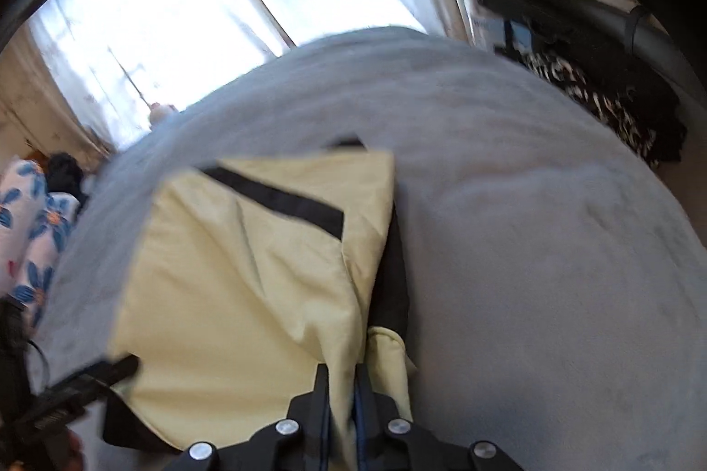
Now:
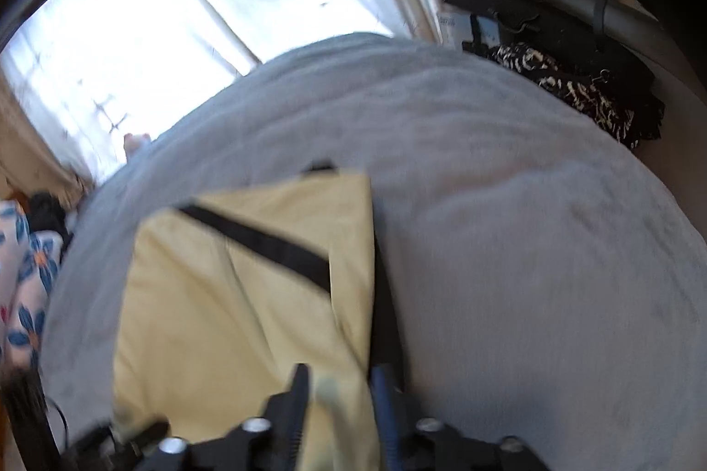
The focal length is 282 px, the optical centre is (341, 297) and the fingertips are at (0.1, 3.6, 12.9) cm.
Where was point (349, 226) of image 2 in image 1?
[369, 191]
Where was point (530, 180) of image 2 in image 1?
[549, 177]
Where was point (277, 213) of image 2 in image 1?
[300, 178]
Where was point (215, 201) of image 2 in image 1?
[239, 165]
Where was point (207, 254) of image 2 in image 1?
[227, 214]
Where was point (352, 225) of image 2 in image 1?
[372, 191]
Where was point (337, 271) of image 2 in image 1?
[351, 224]
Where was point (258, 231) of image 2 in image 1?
[278, 190]
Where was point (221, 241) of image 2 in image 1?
[242, 201]
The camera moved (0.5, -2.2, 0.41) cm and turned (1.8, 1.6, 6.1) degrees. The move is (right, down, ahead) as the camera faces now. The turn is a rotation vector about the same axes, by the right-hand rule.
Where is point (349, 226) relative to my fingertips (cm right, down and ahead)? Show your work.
In image 1: (369, 191)
Lens distortion: too large to triangulate
Estimated depth ≈ 20.7 cm
Right of the camera ≈ 0.6 cm
Down from the camera ≈ -5.4 cm
From the fingertips = (right, down, depth) − fingertips = (0.6, -5.4, 20.7) − (0.1, 3.6, 12.9) = (0.5, -9.0, 7.8) cm
Between the fingers? no
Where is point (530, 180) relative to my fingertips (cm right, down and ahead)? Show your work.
In image 1: (549, 177)
Lens distortion: too large to triangulate
Estimated depth ≈ 21.5 cm
Right of the camera ≈ 18.6 cm
Down from the camera ≈ -11.6 cm
From the fingertips = (right, down, depth) − fingertips = (18.6, -11.6, 21.5) − (0.1, 3.6, 12.9) = (18.5, -15.2, 8.6) cm
Between the fingers? no
